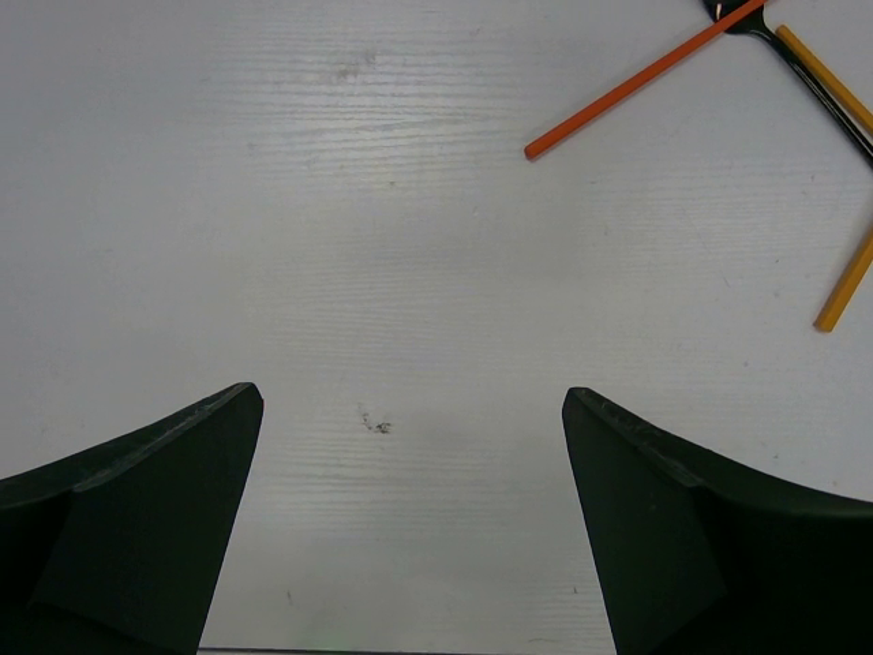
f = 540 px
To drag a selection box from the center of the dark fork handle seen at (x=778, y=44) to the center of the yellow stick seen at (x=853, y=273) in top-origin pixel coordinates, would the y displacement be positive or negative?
positive

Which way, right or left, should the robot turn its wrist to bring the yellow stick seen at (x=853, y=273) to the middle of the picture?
right

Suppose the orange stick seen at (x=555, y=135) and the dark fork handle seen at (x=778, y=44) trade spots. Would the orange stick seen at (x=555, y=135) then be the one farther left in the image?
no

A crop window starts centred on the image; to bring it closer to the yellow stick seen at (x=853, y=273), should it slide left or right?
right

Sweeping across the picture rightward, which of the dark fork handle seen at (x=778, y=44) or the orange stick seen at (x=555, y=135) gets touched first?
the orange stick

